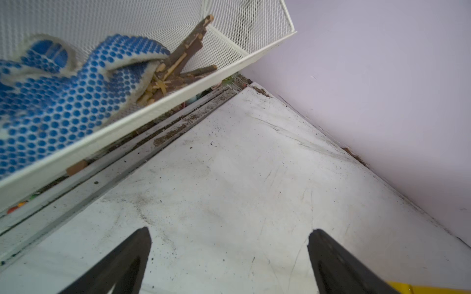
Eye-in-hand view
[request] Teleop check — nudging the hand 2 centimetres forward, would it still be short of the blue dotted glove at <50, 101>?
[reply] Yes.
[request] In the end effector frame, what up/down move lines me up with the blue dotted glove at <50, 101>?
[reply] 6.6 centimetres up.
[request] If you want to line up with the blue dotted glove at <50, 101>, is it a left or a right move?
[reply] Left.
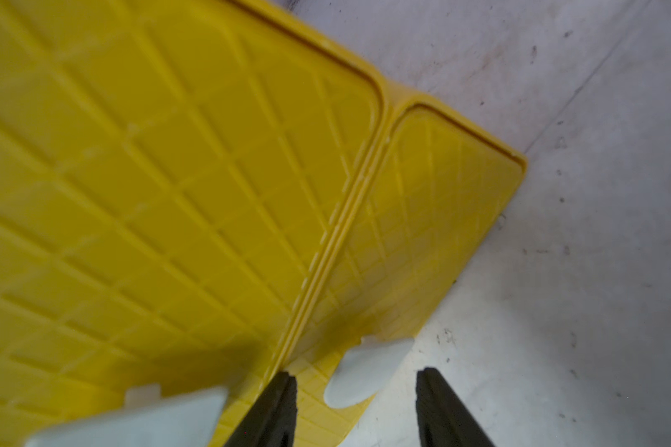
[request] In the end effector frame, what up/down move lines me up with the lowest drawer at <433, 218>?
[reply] 4.8 centimetres up.
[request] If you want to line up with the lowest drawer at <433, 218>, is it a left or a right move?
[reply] Right.
